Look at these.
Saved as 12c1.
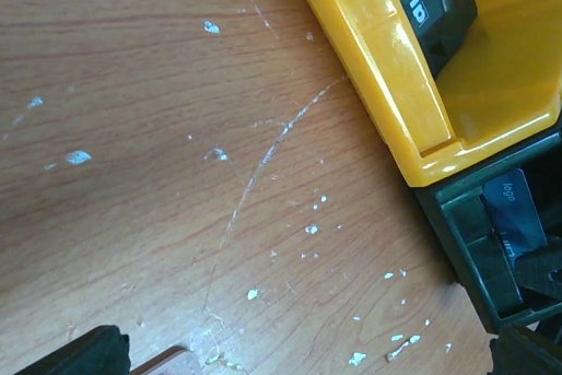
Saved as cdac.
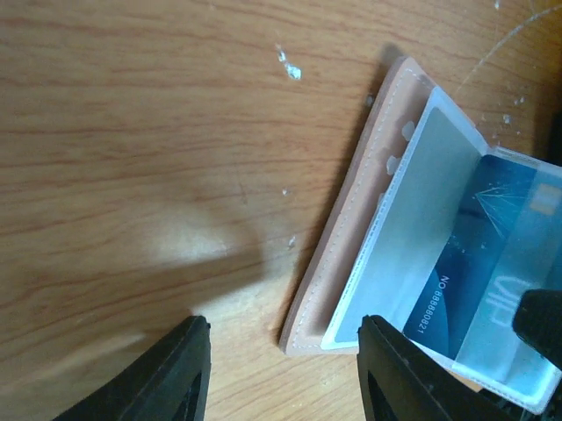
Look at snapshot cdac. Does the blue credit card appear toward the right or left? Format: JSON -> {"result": "right"}
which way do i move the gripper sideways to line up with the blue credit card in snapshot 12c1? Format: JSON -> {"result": "right"}
